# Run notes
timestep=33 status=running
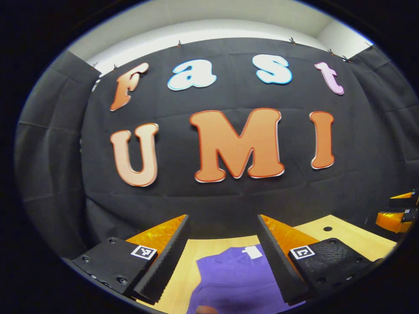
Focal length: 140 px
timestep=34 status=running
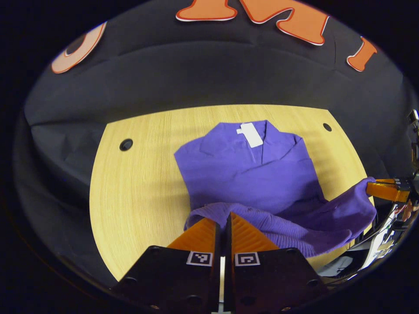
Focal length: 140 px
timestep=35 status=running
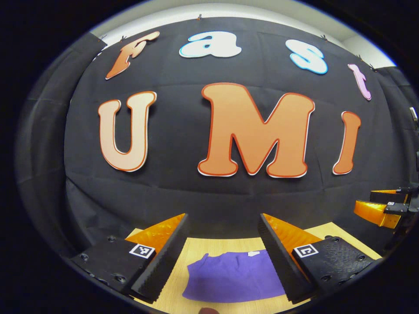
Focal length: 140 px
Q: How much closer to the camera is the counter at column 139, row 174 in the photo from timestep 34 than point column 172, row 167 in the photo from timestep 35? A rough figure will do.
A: 74 mm
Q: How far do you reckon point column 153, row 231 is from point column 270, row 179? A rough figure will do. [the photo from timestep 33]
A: 574 mm
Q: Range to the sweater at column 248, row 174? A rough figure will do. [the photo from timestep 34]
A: 382 mm
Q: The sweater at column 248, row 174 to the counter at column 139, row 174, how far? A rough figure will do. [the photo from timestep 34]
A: 331 mm
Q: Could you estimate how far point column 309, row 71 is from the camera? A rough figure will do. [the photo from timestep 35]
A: 357 mm
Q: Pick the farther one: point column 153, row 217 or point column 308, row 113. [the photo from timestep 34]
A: point column 308, row 113
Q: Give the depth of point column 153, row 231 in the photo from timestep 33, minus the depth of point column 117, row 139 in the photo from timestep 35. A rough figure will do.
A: -369 mm
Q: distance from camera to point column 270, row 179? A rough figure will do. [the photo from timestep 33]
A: 573 mm
